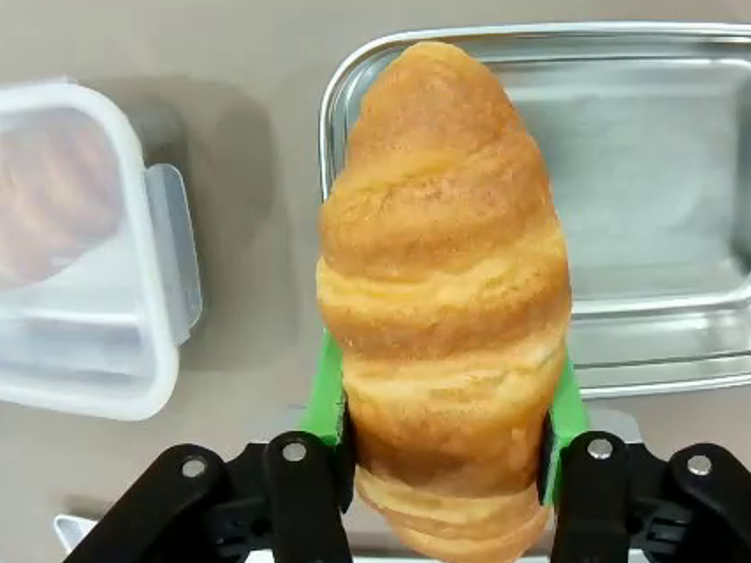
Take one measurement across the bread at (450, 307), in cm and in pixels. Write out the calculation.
True span ≈ 4.7 cm
Endpoints: (319, 307), (570, 307)
Span in pixels = 570 − 319 = 251 px
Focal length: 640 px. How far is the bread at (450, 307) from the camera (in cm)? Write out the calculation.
Depth = focal length × true span ÷ span in pixels = 640 × 4.7 ÷ 251 = 12.0 cm
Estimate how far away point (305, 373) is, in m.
0.283
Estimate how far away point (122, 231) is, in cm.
26.7
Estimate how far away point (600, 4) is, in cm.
23.6
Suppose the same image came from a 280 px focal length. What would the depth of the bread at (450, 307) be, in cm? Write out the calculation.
Depth = focal length × true span ÷ span in pixels = 280 × 4.7 ÷ 251 = 5.2 cm
